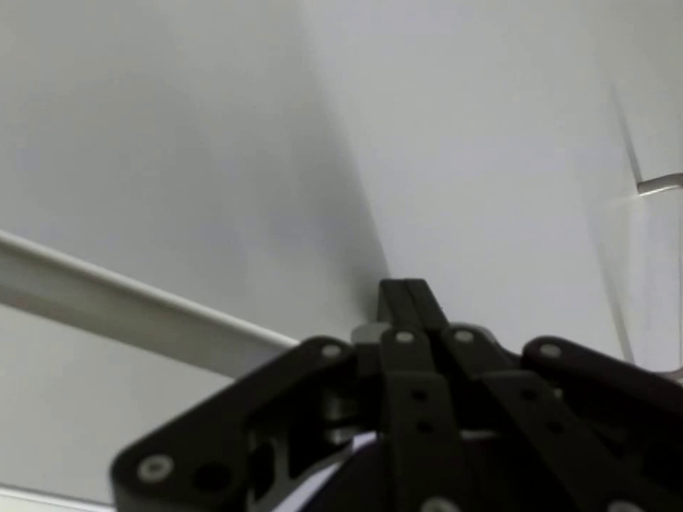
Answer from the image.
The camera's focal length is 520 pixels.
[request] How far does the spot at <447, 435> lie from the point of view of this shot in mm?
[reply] 88 millimetres
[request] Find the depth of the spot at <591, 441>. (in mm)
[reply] 87 millimetres
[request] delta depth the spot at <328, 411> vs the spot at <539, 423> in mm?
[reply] 29 millimetres
